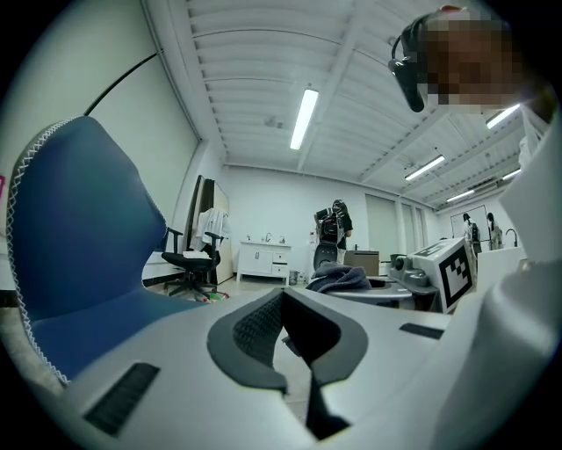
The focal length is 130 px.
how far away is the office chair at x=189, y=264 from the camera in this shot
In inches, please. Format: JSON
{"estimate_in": 44.1}

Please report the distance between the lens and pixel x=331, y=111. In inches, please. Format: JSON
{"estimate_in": 72.2}

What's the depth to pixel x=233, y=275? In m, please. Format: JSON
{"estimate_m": 2.837}

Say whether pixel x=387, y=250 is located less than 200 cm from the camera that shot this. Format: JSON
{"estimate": false}

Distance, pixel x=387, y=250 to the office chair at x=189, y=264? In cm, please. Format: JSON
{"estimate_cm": 495.3}

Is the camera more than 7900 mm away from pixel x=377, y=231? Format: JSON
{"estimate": false}

